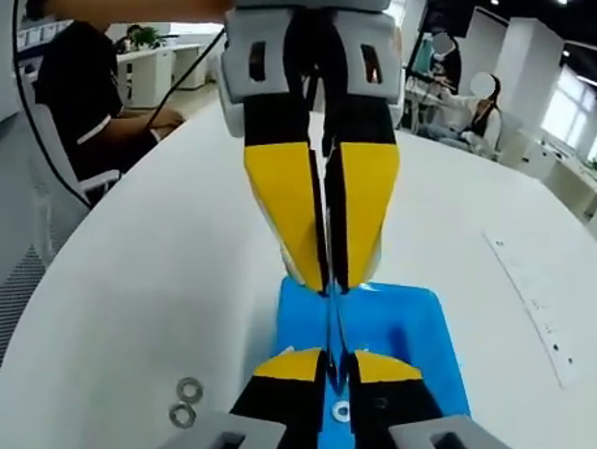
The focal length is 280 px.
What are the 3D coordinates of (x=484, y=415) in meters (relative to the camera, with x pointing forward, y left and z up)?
(0.153, -0.151, -0.167)

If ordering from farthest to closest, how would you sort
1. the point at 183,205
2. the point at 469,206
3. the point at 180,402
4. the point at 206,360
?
the point at 469,206 > the point at 183,205 > the point at 206,360 > the point at 180,402

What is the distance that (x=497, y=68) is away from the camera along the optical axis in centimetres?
289.3

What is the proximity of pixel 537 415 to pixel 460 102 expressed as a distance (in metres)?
2.220

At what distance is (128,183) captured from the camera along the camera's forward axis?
34.2 centimetres

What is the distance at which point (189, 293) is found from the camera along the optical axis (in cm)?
22.9

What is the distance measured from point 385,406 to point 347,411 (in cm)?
12.6

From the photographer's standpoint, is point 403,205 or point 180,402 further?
point 403,205

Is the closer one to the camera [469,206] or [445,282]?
[445,282]

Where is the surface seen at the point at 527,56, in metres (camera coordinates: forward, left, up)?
(2.257, -3.005, 2.373)

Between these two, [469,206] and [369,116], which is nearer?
[369,116]

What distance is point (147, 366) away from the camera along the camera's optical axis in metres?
0.167

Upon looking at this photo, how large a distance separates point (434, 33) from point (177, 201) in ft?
6.292

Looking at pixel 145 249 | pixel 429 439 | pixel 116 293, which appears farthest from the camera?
pixel 145 249

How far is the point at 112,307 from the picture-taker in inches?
7.78

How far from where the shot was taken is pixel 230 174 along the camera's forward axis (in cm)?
39.5

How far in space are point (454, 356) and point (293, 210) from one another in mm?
155

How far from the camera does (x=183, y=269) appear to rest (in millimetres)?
248

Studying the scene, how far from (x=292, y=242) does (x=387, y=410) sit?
5.8cm

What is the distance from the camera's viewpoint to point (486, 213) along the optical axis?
43.7 cm

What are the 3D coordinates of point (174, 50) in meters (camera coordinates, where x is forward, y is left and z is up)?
(2.777, 1.691, 2.197)

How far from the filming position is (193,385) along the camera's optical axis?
0.165 meters

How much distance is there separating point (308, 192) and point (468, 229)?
396 millimetres
